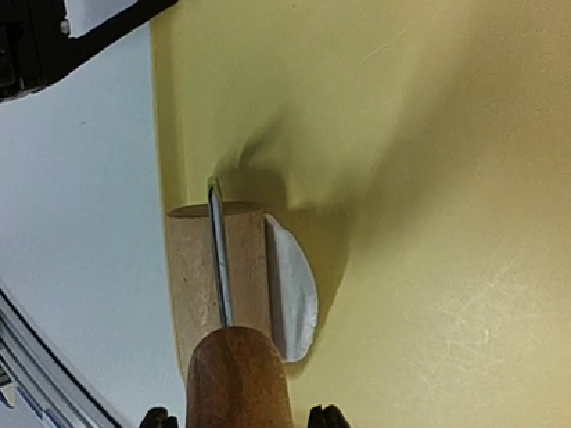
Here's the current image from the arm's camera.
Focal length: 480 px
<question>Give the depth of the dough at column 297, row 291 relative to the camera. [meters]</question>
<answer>0.187 m</answer>
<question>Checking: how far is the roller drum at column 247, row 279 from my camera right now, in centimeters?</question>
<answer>18.1 cm</answer>
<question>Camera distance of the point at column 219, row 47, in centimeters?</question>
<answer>19.8 cm</answer>
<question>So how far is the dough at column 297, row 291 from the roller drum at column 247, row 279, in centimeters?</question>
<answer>2.1 cm</answer>
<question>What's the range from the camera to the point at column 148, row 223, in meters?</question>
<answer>0.252 m</answer>
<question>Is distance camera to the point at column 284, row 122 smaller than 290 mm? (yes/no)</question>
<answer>Yes</answer>
